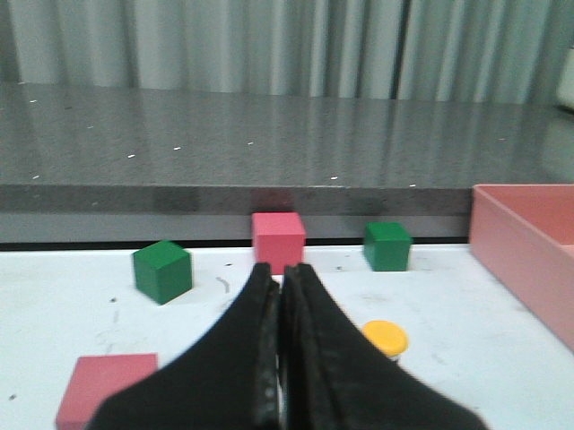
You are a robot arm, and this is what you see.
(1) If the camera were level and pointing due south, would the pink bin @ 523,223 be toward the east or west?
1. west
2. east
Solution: 1
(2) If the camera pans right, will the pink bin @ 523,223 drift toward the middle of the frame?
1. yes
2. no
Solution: 1
